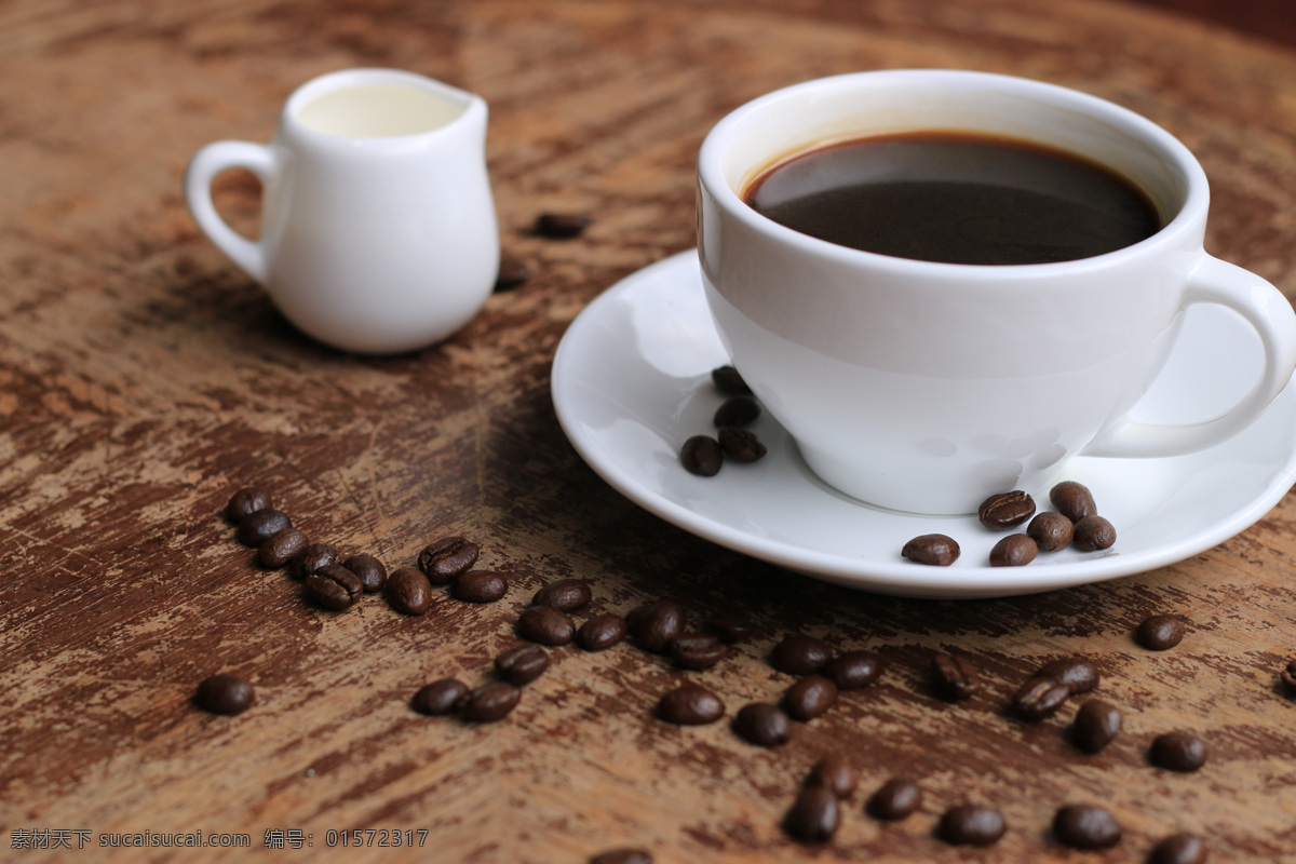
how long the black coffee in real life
Approximately 3.0 inches
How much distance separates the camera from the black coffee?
Approximately 13.9 inches
